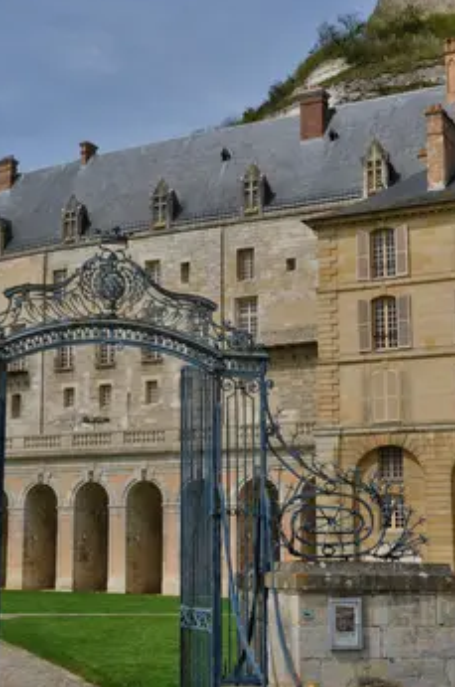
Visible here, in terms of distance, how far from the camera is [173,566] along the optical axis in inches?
1521

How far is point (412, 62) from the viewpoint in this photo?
65.8 m

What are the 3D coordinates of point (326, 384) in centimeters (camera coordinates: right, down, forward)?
(277, 113, 3460)

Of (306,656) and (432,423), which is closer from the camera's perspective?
(306,656)

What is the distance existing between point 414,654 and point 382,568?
729 millimetres

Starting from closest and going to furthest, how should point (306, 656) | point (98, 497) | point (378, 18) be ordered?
point (306, 656) < point (98, 497) < point (378, 18)

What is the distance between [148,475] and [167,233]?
1245cm

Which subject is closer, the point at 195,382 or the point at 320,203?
the point at 195,382

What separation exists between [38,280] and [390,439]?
20.6 metres

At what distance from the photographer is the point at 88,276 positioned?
36.0 ft

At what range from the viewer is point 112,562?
130 ft

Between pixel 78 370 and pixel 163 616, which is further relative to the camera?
pixel 78 370

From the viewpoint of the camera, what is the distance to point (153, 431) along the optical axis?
39.9 m

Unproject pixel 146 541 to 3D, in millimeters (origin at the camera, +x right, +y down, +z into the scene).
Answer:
(-2686, 6500, 40776)

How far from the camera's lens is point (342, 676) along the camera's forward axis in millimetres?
9940

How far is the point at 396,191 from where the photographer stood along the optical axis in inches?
1418

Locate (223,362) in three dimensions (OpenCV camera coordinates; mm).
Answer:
(-36, 168, 11051)

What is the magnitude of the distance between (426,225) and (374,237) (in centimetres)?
153

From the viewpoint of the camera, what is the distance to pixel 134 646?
18.1 m

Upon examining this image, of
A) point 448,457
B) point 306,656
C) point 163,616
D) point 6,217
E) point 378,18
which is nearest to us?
point 306,656

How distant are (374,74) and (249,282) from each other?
24.4 metres

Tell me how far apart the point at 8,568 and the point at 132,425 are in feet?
25.6

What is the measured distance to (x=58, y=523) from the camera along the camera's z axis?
133 feet
